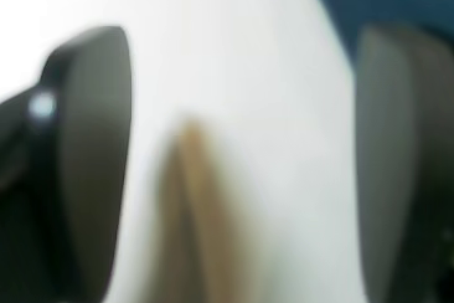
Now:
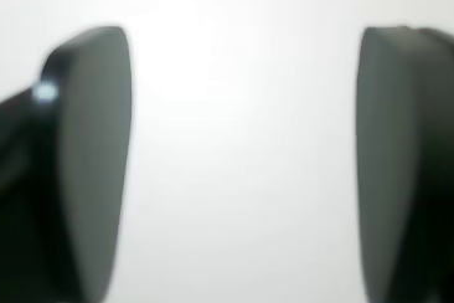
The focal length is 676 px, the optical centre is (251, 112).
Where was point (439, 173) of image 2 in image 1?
on the gripper
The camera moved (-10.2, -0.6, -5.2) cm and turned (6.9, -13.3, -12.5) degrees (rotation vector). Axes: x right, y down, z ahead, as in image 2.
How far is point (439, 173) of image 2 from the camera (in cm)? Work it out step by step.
Same point in image 1: it moves with the camera, so can't triangulate
Estimated depth ≈ 8.1 cm
